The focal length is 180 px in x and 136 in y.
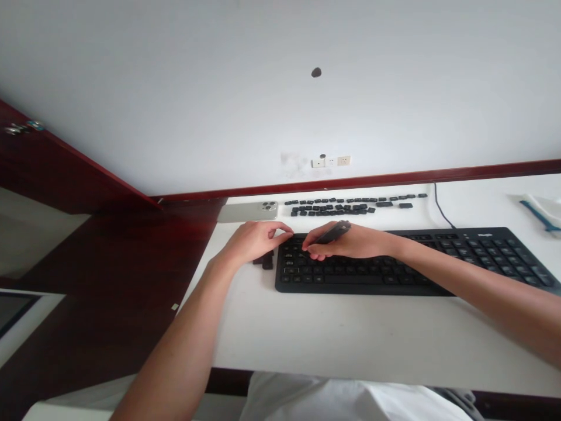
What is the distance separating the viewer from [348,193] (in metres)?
0.460

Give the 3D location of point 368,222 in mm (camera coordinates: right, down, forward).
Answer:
(193, 34, 383)

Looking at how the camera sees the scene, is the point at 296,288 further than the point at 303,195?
No

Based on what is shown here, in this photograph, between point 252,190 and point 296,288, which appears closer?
point 296,288

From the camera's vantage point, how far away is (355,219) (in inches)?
15.74

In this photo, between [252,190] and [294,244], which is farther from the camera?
[252,190]

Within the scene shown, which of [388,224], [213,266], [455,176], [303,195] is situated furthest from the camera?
[455,176]

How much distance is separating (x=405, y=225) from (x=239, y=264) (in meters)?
0.340

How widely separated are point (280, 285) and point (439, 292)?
25.3 centimetres

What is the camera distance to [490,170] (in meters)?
1.110

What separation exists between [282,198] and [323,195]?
11.0 cm

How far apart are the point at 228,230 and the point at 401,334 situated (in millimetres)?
408

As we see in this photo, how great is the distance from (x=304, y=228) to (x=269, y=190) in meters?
1.230

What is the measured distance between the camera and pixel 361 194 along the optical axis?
17.72 inches

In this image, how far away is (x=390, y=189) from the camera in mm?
446

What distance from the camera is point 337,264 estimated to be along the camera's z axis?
0.324 metres

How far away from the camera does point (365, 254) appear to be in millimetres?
245

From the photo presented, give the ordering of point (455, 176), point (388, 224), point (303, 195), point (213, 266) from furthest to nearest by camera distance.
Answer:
point (455, 176)
point (303, 195)
point (388, 224)
point (213, 266)

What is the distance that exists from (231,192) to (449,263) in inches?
65.35

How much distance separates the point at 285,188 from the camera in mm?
1550

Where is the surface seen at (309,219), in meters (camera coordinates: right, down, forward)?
(0.070, 0.029, 0.429)

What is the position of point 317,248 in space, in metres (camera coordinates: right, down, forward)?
(0.059, 0.080, 0.284)

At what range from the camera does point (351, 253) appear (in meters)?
0.250
